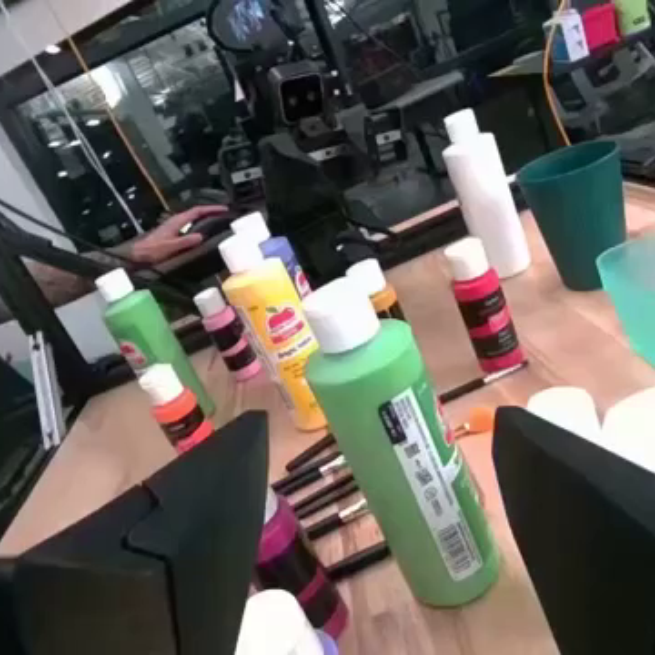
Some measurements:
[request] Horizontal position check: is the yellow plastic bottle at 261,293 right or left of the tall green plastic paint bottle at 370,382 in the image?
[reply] left
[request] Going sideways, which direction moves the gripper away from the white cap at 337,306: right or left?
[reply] right
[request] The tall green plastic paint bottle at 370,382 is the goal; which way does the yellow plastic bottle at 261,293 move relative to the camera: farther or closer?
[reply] closer
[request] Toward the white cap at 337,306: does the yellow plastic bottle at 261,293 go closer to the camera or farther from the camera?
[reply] closer
